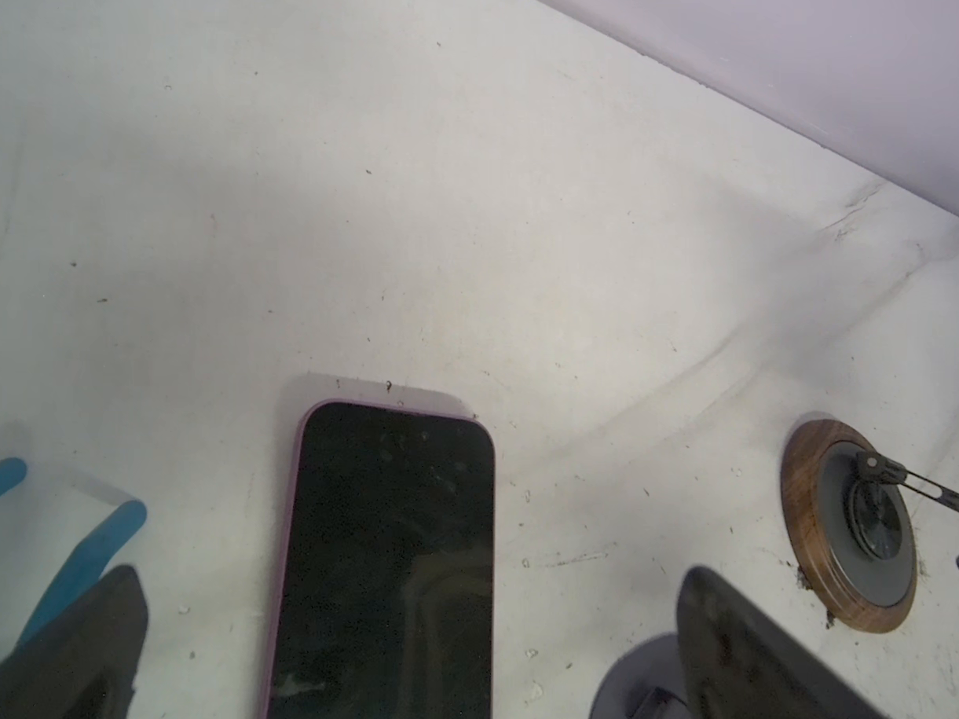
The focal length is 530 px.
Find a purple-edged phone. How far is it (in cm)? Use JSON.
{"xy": [379, 702], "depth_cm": 15.5}
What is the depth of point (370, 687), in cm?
15.5
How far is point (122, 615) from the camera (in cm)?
8.8
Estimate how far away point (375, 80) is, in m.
0.235
